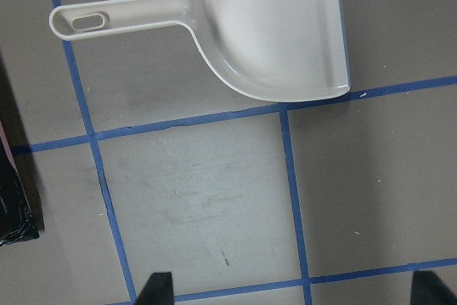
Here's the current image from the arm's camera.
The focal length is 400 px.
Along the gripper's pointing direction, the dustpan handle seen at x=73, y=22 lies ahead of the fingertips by 24.4 cm.
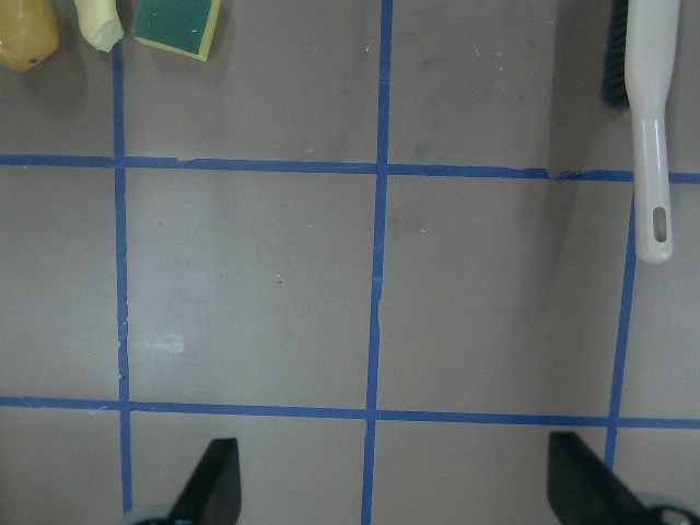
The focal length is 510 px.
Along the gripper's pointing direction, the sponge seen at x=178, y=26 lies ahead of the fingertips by 30.3 cm.
